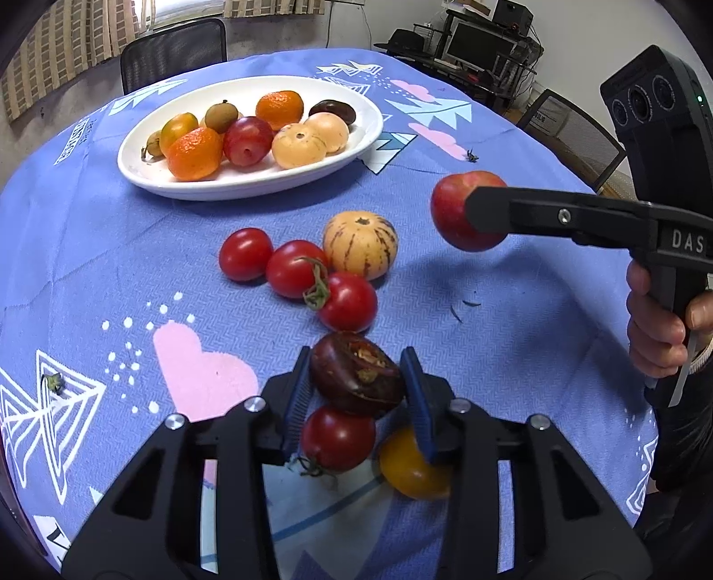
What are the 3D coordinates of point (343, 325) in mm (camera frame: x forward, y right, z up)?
(125, -6, -16)

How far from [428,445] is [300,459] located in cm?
6.4

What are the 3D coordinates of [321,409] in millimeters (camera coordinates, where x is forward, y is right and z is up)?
(103, -14, -48)

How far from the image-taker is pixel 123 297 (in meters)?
0.125

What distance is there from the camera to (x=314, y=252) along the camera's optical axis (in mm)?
135

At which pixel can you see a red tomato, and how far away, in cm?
(337, 439), 9.2 cm

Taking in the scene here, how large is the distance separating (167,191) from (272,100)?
0.133m

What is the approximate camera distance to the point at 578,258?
214 millimetres

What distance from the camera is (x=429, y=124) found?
1.011 ft

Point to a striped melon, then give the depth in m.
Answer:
(360, 245), 0.134 m

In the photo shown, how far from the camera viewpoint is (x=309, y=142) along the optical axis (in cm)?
17.5

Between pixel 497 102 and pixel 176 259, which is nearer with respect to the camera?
pixel 176 259

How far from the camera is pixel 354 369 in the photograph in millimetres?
96

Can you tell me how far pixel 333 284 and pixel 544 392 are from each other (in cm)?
14.5

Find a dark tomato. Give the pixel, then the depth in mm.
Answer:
[356,379], 94 mm

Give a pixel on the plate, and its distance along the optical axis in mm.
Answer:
(147,171), 171 mm

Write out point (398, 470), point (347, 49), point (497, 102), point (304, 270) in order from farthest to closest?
1. point (497, 102)
2. point (347, 49)
3. point (304, 270)
4. point (398, 470)

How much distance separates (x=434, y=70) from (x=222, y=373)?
1.549m

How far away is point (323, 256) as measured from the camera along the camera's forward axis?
0.451 ft

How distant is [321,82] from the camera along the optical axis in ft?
0.871
